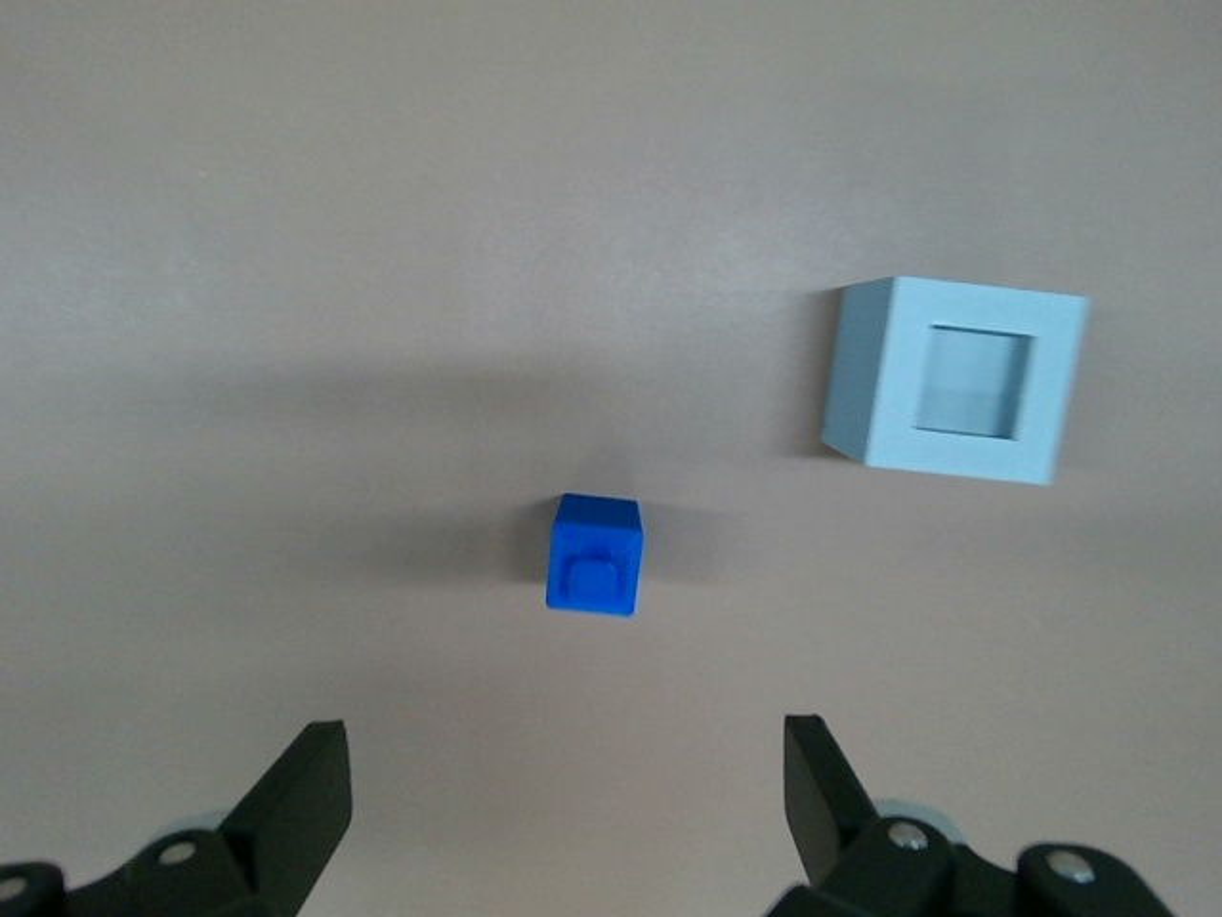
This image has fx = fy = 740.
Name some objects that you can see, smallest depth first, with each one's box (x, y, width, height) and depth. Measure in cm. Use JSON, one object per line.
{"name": "light blue box", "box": [823, 277, 265, 206], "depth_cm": 35.8}
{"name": "blue cube", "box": [546, 493, 97, 122], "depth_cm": 37.2}

